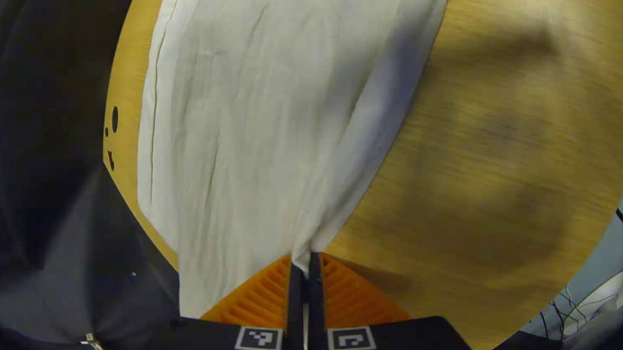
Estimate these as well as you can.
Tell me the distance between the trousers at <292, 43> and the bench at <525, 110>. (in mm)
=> 124 millimetres.
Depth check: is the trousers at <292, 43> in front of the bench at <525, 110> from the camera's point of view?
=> No.
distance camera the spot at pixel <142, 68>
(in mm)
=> 297 millimetres.
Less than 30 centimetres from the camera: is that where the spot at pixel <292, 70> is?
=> Yes.
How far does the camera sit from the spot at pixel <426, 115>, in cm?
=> 10.1 centimetres.
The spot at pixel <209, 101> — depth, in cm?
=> 18.4 centimetres.
